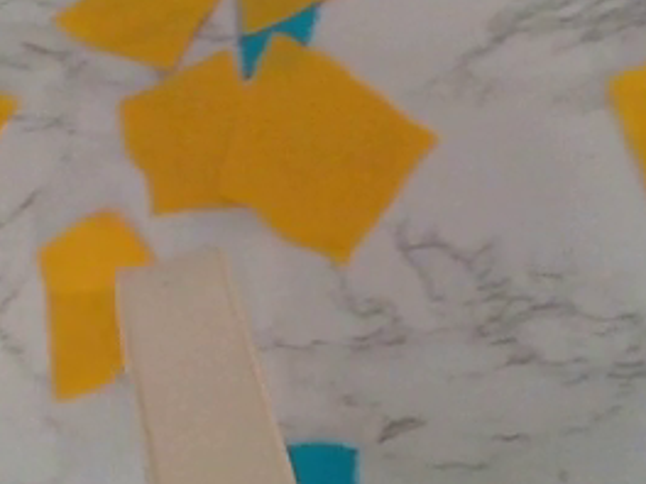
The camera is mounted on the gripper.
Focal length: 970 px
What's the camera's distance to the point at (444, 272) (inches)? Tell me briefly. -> 12.0 inches from the camera.
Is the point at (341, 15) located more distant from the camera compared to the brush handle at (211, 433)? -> Yes
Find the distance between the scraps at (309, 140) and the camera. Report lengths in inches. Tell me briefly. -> Approximately 12.7 inches.
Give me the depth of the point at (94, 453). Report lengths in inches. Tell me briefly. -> Around 12.0 inches.
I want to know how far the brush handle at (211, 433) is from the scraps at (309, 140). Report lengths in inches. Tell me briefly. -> Just about 7.2 inches.
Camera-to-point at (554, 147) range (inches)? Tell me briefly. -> Around 12.3 inches.
